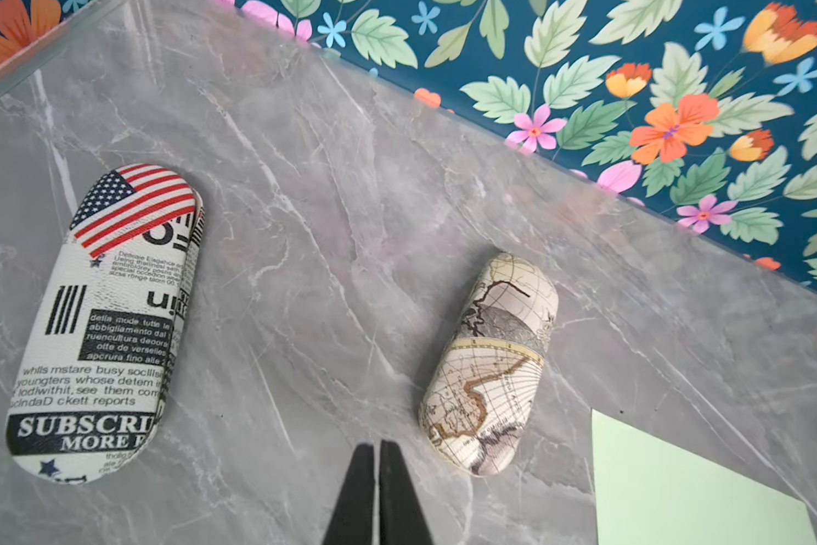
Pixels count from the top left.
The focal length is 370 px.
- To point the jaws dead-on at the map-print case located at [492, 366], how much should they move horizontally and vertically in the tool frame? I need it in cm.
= right: 7.0, down: 8.1
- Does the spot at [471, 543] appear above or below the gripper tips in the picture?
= below
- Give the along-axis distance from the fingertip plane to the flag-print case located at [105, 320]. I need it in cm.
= 8.8
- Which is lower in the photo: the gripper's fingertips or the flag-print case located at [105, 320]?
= the gripper's fingertips
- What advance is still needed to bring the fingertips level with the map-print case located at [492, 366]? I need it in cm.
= 11.7
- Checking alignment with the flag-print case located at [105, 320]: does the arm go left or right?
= left
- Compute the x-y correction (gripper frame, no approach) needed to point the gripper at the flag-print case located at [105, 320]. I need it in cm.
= left: 13.9, down: 2.4
